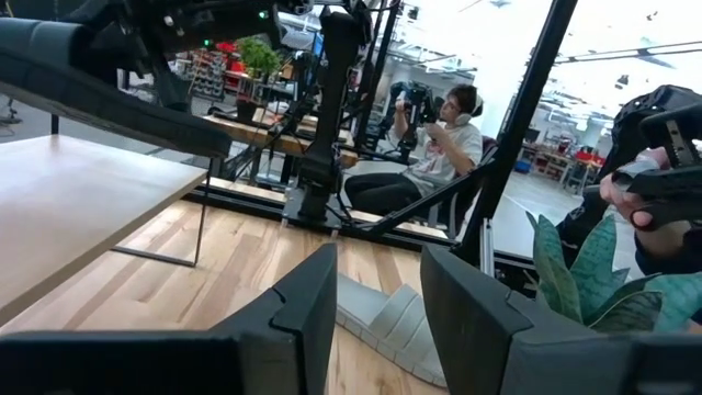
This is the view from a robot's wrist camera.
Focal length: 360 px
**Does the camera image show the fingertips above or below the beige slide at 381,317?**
above

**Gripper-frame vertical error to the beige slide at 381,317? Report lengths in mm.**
232 down

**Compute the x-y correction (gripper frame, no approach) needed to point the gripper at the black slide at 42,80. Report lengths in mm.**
243 to the left, then 50 up

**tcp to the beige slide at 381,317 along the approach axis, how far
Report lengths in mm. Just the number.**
271

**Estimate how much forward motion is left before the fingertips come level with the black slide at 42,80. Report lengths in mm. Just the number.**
180

